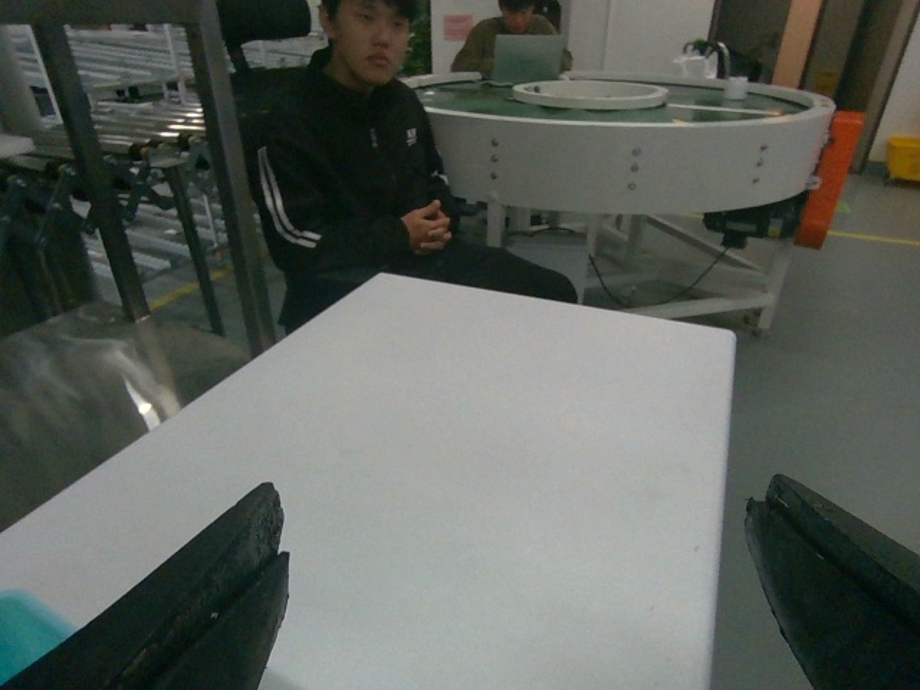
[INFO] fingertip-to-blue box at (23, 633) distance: 291 millimetres.
